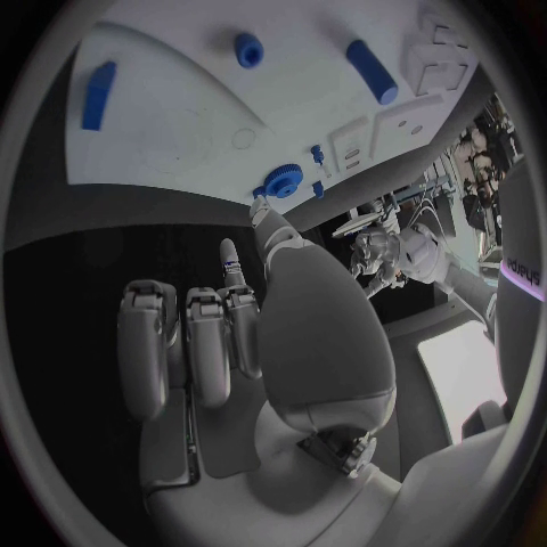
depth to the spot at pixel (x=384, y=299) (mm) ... 2530
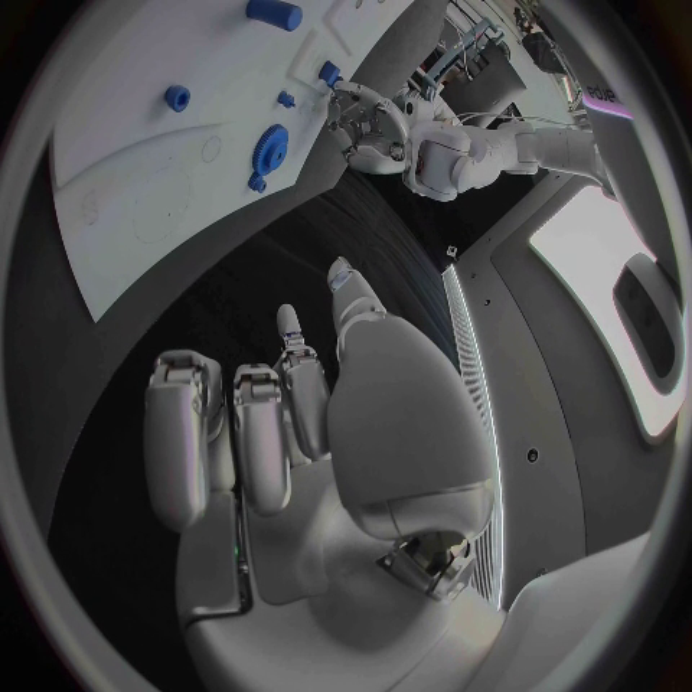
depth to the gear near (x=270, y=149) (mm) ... 186
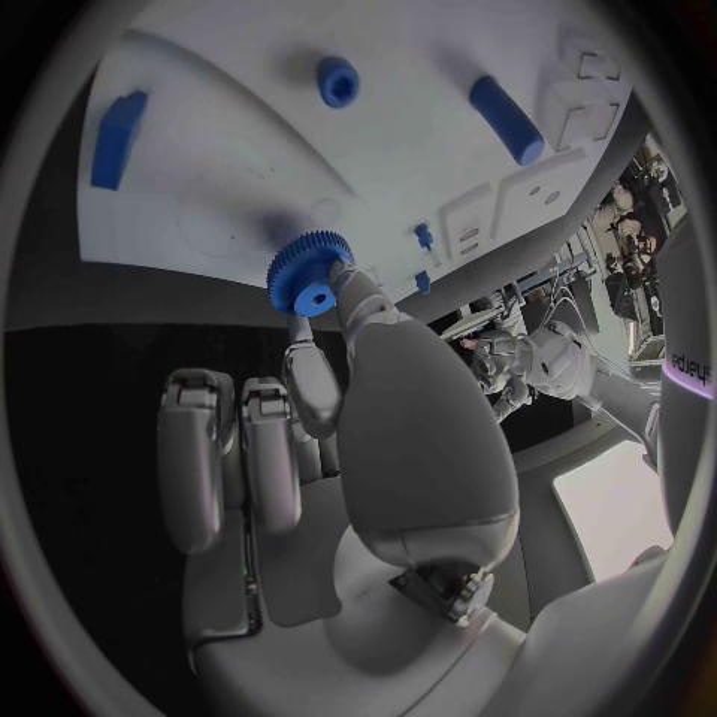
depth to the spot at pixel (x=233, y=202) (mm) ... 88
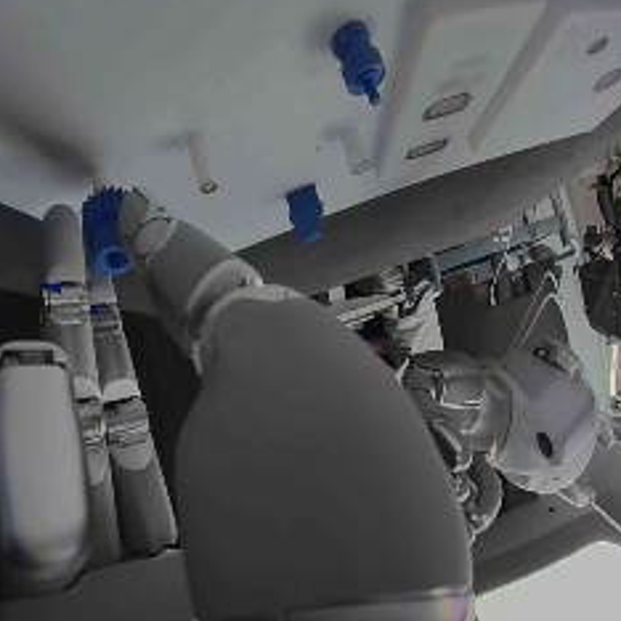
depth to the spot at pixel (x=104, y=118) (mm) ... 97
